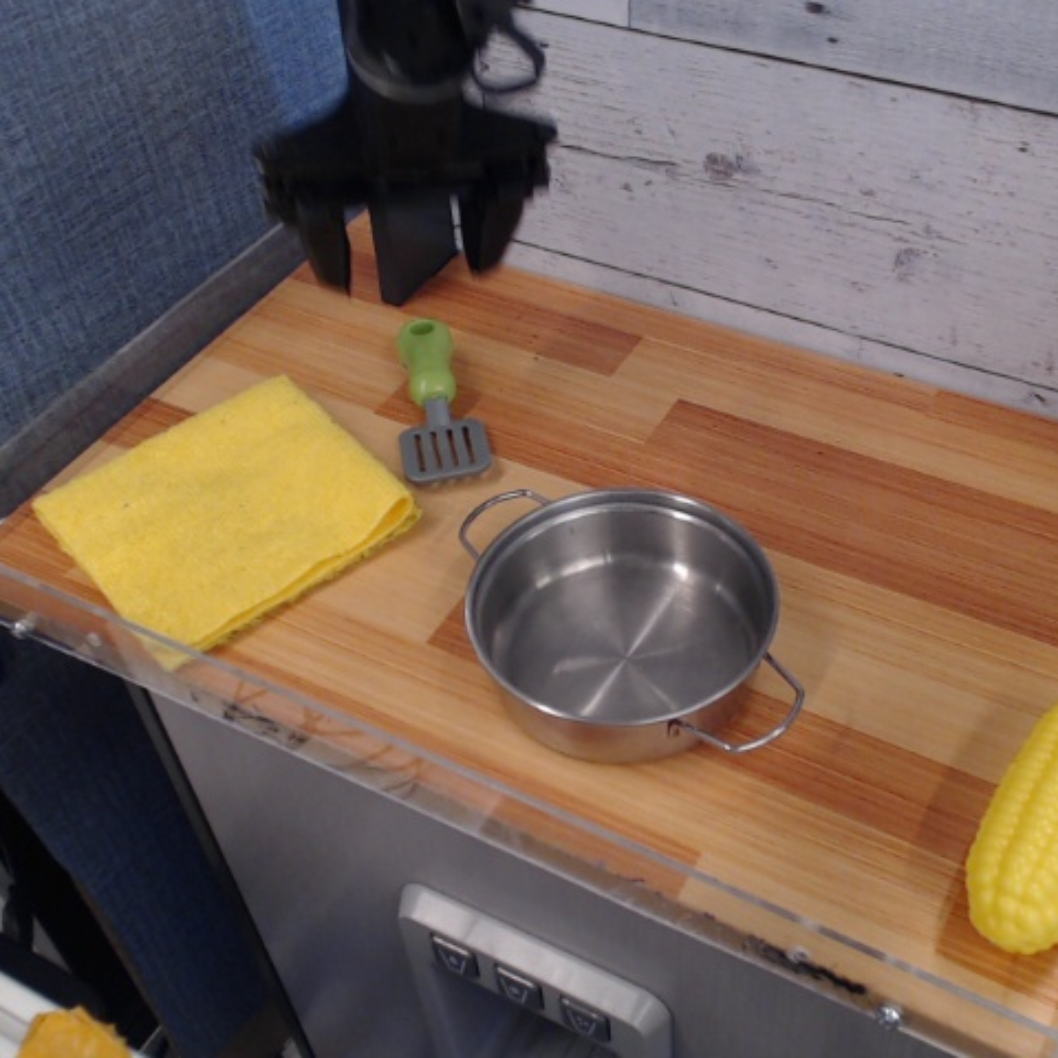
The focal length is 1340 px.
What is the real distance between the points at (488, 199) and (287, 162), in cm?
6.9
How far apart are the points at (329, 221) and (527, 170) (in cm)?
7.3
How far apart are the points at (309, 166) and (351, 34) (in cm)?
5.0
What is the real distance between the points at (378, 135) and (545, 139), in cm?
6.2
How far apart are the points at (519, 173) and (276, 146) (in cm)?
8.3
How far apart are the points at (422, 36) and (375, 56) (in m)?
0.025
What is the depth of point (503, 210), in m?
0.475
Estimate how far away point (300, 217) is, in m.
0.452
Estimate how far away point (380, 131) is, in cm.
42.5
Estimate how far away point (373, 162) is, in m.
0.439
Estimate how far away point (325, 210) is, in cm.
45.3
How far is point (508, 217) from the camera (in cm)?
47.9
